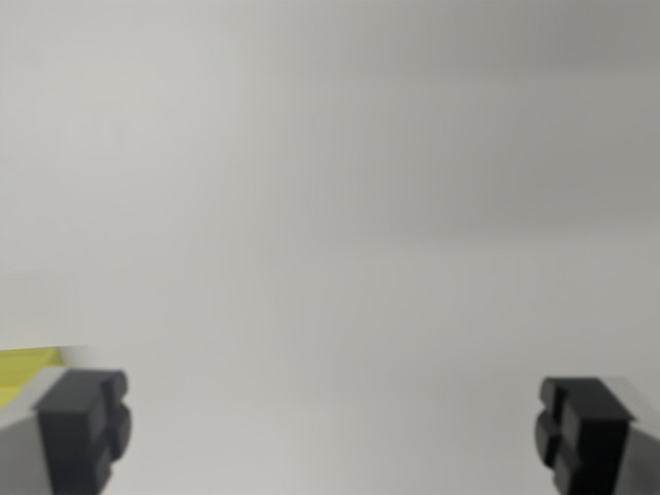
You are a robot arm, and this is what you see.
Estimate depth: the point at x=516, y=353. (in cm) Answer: 43.5 centimetres.
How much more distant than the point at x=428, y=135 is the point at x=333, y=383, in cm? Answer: 7.8 centimetres.
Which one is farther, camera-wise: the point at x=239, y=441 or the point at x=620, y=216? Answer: The point at x=239, y=441.
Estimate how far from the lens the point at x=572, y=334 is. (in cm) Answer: 42.7 centimetres.
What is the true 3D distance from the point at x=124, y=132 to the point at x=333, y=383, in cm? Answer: 25.6 centimetres.
